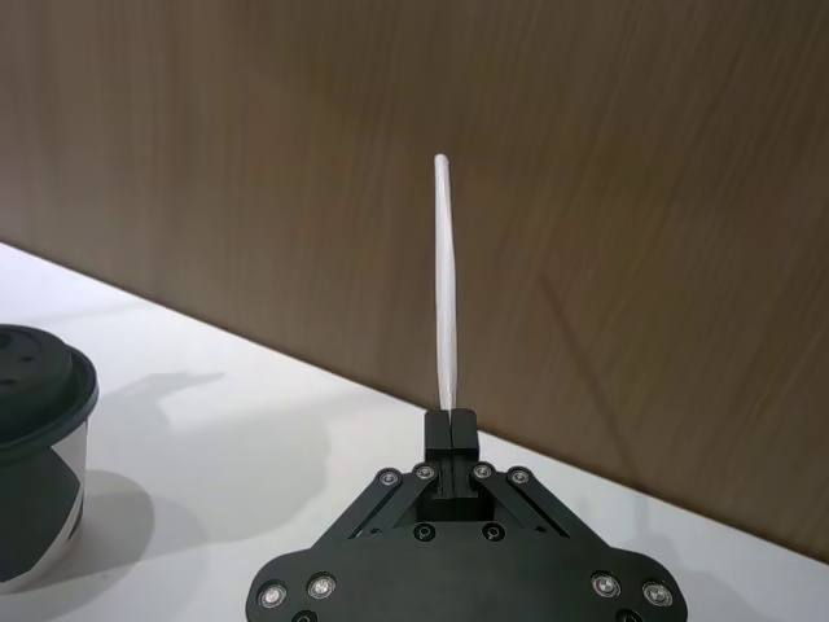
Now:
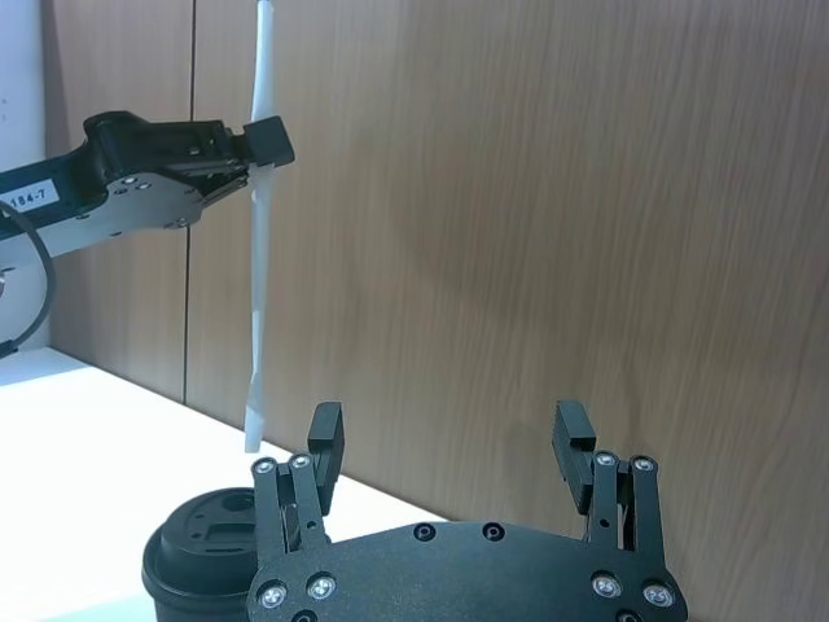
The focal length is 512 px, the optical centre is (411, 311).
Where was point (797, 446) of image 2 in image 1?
[656, 277]
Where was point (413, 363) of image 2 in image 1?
[257, 184]
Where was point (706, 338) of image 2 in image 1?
[586, 158]
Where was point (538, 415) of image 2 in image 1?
[399, 245]
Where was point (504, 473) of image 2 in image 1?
[362, 310]
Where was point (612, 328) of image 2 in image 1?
[486, 143]
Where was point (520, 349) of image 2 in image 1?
[381, 167]
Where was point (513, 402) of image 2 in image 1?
[372, 231]
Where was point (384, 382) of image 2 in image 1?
[223, 208]
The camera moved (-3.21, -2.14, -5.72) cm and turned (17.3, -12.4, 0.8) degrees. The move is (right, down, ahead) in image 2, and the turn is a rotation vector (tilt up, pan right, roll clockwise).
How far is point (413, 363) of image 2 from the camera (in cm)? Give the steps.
Same point in image 1: (257, 184)
Lens distortion: small
With the camera's turn undone = (257, 184) rotated by (-17.3, 12.4, -0.8) degrees = (375, 345)
Shift in x = 375 − 413 = -38 px
Pixels from centre = 375 − 411 = -36 px
Depth = (focal length × move right − pixels from centre × move ahead) ÷ shift = (512 × (-3.21) − (-36) × (-5.72)) ÷ (-38) = (-1643.52 − 205.92) ÷ (-38) = -1849.44 ÷ (-38) = 48.7 cm
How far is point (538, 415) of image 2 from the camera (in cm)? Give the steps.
Same point in image 1: (399, 245)
Lens distortion: small
With the camera's turn undone = (399, 245) rotated by (-17.3, 12.4, -0.8) degrees = (512, 401)
Shift in x = 512 − 538 = -26 px
Pixels from centre = 512 − 411 = 101 px
Depth = (focal length × move right − pixels from centre × move ahead) ÷ shift = (512 × (-3.21) − 101 × (-5.72)) ÷ (-26) = (-1643.52 − (-577.72)) ÷ (-26) = -1065.8 ÷ (-26) = 41.0 cm
